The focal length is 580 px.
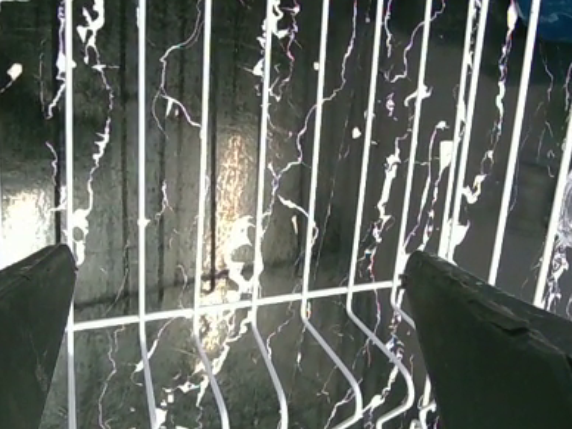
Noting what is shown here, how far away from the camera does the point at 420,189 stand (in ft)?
1.246

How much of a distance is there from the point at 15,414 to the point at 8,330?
1.8 centimetres

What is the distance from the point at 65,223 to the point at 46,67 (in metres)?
0.070

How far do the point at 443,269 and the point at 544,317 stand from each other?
0.030m

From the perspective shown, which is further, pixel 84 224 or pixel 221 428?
pixel 221 428

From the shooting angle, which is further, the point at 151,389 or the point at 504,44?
the point at 504,44

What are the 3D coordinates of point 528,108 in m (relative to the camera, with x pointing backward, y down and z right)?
(-0.422, -0.077, 0.175)

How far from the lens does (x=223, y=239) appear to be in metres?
0.304

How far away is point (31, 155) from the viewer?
0.790 ft

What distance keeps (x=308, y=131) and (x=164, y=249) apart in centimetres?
10.3

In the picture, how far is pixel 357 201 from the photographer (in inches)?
13.82

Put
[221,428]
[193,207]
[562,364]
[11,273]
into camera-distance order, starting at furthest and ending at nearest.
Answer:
[221,428] → [193,207] → [11,273] → [562,364]

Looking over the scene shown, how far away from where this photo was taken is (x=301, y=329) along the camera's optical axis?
0.351 meters

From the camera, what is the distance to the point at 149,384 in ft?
0.955

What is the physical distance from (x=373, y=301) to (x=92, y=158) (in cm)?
20.7

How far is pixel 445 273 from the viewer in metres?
0.128

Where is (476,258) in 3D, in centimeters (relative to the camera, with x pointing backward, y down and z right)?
(-43.0, 3.2, 13.9)

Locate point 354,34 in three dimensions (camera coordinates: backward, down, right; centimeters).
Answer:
(-32.1, -10.1, 3.8)

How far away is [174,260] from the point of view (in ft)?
0.956

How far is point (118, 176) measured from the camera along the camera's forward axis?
0.868 ft

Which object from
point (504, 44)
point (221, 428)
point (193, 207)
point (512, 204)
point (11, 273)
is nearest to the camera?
point (11, 273)

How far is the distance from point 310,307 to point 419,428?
144 millimetres

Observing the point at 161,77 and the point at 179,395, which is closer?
the point at 161,77
